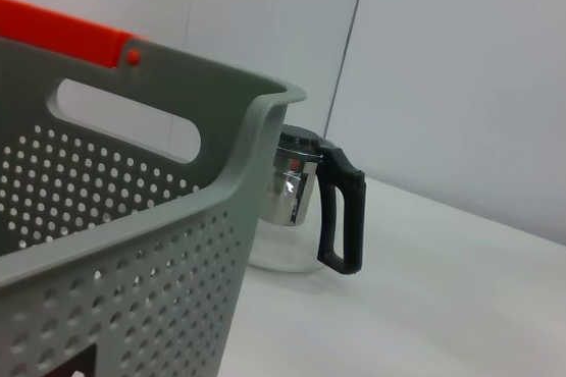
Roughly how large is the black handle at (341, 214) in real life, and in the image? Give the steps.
Actual span ≈ 10.9 cm
Edges: (340, 149), (342, 273)
Span in pixels = √((342 - 340)² + (273 - 149)²) = 124 px
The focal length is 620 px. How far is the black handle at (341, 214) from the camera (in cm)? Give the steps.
Distance = focal length × actual span / span in pixels = 620 × 10.9 / 124 = 54.5 cm
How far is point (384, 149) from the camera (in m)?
0.956
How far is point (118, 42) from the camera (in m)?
0.372
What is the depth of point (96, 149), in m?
0.389
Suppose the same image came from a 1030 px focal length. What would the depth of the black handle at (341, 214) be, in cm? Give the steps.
Distance = focal length × actual span / span in pixels = 1030 × 10.9 / 124 = 90.5 cm
